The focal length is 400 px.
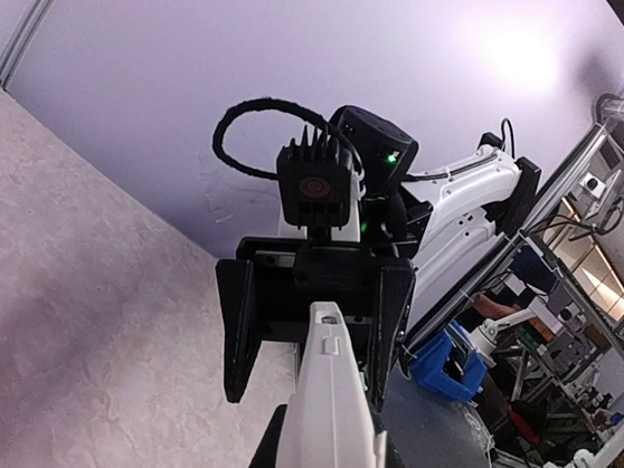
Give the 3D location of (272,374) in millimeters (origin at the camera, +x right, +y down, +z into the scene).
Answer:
(-53, 186, 500)

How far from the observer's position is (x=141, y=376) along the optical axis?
1.129 feet

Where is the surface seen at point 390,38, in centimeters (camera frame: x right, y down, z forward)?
(13.5, -33.6, 61.4)

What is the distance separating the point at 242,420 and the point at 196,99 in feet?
1.67

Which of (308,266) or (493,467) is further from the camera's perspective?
(493,467)

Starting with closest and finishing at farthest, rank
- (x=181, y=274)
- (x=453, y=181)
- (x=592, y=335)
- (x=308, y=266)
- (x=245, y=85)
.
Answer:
1. (x=308, y=266)
2. (x=453, y=181)
3. (x=181, y=274)
4. (x=245, y=85)
5. (x=592, y=335)

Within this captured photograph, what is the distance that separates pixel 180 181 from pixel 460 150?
0.52 meters

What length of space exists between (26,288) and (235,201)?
430 mm

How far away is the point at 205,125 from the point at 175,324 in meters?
0.36

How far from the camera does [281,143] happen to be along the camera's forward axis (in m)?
0.67

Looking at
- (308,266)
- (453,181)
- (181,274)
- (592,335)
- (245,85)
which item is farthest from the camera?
(592,335)

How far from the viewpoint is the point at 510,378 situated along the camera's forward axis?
351.9cm

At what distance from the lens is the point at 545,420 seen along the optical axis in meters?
2.63

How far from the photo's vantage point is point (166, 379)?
0.37 meters

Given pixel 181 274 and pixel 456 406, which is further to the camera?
pixel 456 406

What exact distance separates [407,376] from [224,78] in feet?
2.25

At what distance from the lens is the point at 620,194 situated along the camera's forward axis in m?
0.57

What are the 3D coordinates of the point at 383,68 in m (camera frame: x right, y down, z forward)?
(0.122, -0.284, 0.632)

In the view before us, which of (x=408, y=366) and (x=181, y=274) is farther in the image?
(x=408, y=366)

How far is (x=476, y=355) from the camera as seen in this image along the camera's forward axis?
0.85 m

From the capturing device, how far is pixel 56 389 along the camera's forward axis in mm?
261

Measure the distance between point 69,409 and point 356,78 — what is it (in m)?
0.62

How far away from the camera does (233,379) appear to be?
189mm
